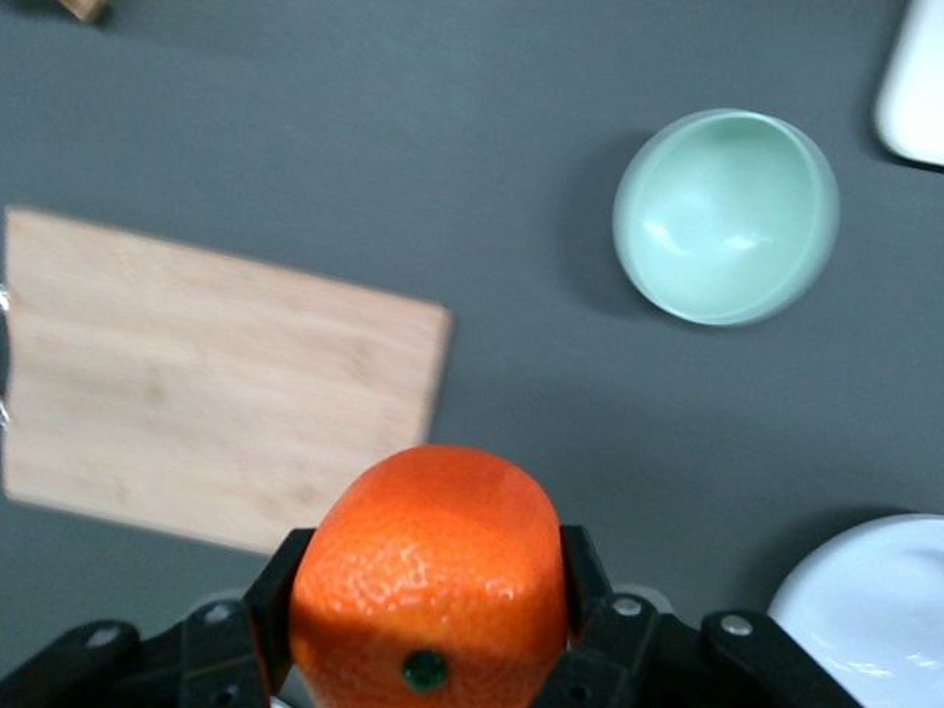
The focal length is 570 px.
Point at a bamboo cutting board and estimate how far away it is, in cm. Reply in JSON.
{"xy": [201, 394], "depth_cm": 44.6}
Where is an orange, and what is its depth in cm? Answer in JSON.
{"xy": [431, 596], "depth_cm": 11.4}
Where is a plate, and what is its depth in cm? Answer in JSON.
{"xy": [860, 604], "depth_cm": 49.1}
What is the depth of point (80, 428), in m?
0.46
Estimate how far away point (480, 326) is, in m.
0.44
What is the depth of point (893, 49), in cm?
39.1
